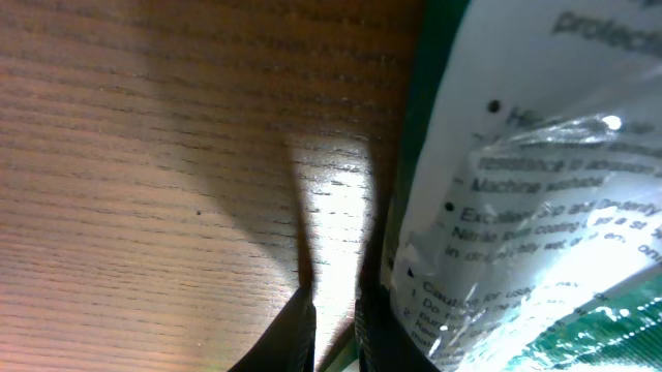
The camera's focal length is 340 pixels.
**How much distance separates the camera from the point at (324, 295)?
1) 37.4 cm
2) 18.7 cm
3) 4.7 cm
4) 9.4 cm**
4

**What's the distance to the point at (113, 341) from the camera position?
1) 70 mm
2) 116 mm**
2

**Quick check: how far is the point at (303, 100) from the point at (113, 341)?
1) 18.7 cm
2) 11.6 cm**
2

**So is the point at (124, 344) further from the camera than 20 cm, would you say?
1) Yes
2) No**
2

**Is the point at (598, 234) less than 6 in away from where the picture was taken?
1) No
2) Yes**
2

